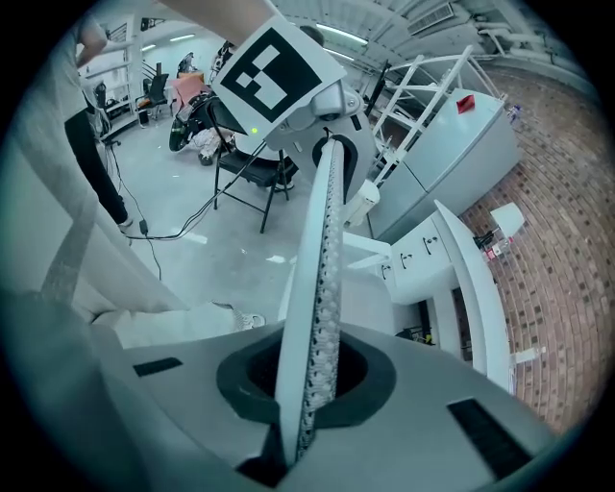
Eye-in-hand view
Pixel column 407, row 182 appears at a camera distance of 101 centimeters.
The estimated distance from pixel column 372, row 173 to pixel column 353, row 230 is 87 centimeters.
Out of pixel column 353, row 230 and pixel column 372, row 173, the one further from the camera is pixel column 372, row 173.
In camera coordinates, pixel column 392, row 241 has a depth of 134 centimeters.
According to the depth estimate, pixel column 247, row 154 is 74 centimeters from the camera.
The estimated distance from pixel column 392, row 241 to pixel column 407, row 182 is 59 centimeters.
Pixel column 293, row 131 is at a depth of 12 centimeters.
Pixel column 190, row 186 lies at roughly 100 centimeters from the camera.
